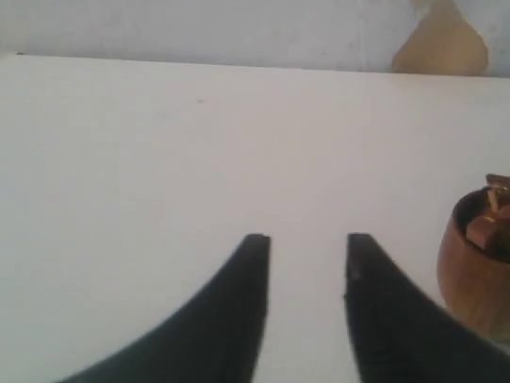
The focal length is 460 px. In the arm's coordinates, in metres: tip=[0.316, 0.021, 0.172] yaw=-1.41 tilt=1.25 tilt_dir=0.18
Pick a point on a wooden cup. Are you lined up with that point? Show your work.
Wooden cup: at (505, 270)
Spot straight below the gripper: below the image
Gap right in the image ≈ 0.100 m
Gap up in the image ≈ 0.074 m
Image right, in the arm's axes = (cos(yaw), sin(yaw)) = (cos(-1.41), sin(-1.41)) = (0.160, -0.987)
Image up, in the arm's axes = (-sin(yaw), cos(yaw)) = (0.987, 0.160)
Move = gap right * image right + gap up * image up = 0.100 * (0.160, -0.987) + 0.074 * (0.987, 0.160) = (0.089, -0.087) m
Target = tip + move = (0.316, 0.021) + (0.089, -0.087) = (0.405, -0.066) m
Length of the move = sqrt(0.089^2 + (-0.087)^2) = 0.124 m
Lined up (within 0.02 m)? 0.124 >= 0.02, so no
